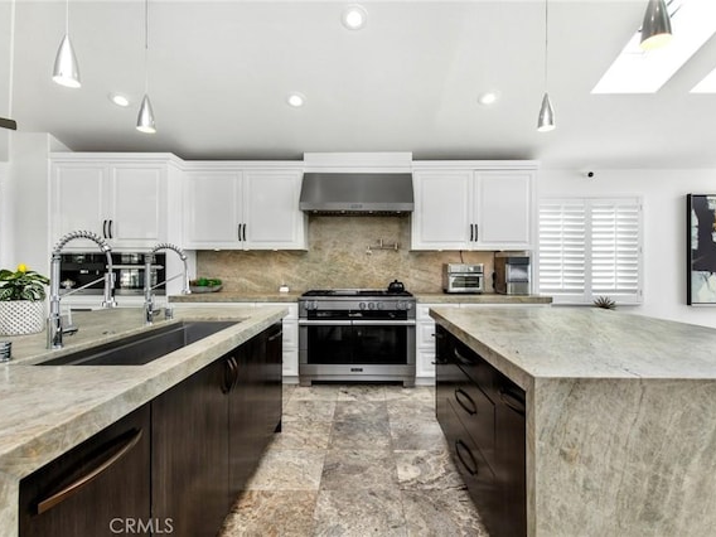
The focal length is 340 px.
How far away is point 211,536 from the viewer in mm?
1287

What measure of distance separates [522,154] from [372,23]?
2.29m

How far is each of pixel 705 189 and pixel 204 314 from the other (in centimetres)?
592

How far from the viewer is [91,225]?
11.2ft

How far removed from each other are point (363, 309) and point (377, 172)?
60.0 inches

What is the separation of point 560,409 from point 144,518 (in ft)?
3.76

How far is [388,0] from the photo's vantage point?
2449mm

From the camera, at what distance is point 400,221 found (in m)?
4.13

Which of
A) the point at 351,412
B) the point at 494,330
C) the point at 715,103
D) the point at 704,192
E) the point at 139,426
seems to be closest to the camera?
the point at 139,426

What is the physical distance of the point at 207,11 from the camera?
8.15ft

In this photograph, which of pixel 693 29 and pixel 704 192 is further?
pixel 704 192

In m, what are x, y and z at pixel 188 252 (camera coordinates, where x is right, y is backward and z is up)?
(-1.97, -3.85, 0.18)

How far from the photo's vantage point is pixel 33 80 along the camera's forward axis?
2.95 m

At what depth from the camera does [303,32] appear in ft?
8.56

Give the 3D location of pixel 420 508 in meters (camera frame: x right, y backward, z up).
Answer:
(0.31, -1.68, -1.19)

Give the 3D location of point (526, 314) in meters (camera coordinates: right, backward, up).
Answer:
(1.04, -2.13, -0.28)

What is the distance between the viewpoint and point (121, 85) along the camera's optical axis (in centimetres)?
302

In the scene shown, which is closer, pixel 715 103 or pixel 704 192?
pixel 715 103

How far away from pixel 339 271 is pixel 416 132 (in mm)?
1773

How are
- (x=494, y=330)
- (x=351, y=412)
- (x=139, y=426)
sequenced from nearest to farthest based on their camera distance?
(x=139, y=426) < (x=494, y=330) < (x=351, y=412)

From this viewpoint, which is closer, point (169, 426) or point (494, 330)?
point (169, 426)

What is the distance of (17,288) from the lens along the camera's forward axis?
126cm

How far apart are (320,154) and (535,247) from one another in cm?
256
